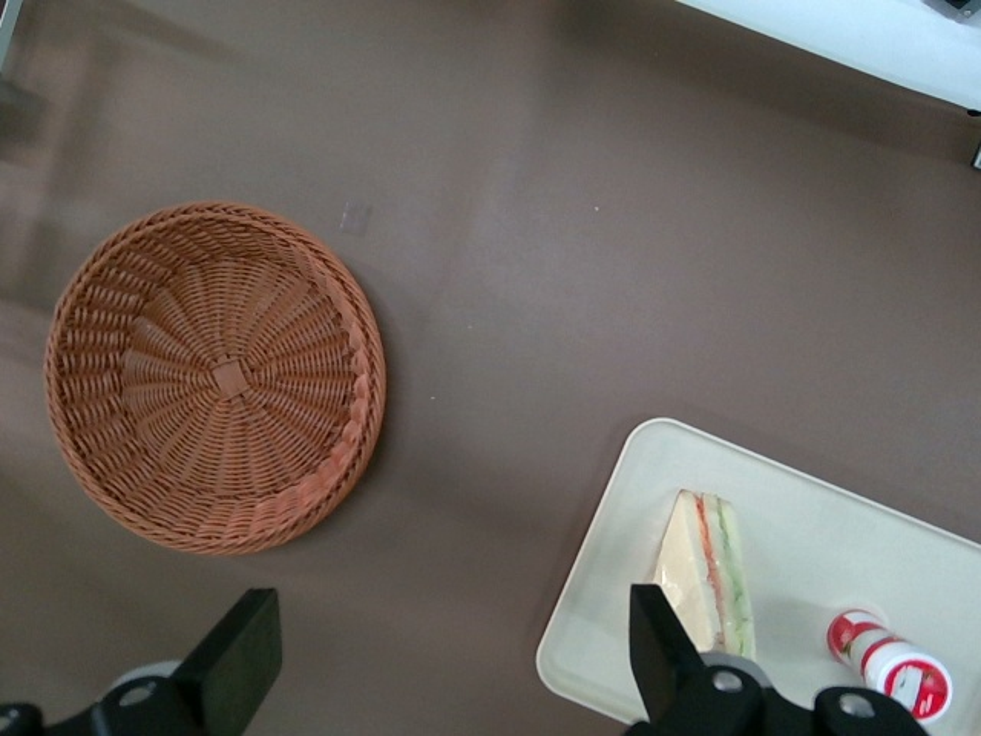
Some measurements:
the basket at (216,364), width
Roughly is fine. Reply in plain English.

That'd be about 290 mm.

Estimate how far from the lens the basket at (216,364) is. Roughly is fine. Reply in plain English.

Close to 533 mm.

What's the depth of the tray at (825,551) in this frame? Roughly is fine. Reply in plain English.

Maybe 520 mm.

